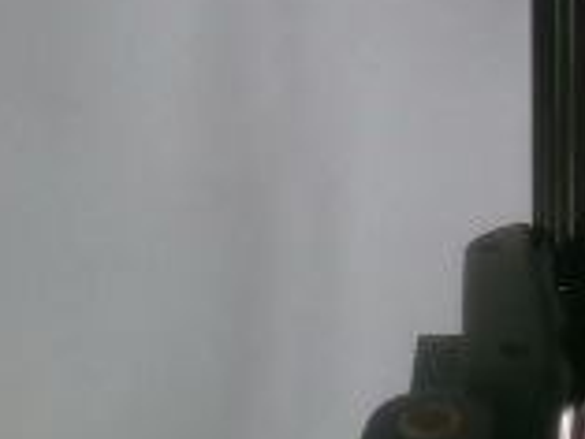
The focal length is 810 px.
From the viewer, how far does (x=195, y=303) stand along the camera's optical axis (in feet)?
0.65

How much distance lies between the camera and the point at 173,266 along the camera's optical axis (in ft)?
0.65

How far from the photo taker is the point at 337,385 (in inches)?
7.39

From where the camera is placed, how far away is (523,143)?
0.19m

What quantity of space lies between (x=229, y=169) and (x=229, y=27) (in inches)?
1.37

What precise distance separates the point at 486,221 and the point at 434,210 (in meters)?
0.01

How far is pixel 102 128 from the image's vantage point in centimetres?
20.8

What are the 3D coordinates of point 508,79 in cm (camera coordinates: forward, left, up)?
(19.1, -5.2, 3.4)

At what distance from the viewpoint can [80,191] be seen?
8.12 inches

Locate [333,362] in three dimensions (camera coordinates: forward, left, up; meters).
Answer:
(0.189, -0.010, -0.033)

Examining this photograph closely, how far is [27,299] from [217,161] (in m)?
0.05

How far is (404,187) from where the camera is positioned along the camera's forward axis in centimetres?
19.2

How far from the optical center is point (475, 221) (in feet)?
0.61

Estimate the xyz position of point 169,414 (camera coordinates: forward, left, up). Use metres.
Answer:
(0.194, 0.027, -0.045)

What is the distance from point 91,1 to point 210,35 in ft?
0.10

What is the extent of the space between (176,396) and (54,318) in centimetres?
3.4

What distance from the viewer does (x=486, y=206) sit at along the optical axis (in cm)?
18.7

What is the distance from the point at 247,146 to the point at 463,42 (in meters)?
0.06

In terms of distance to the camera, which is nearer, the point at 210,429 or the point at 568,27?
the point at 568,27
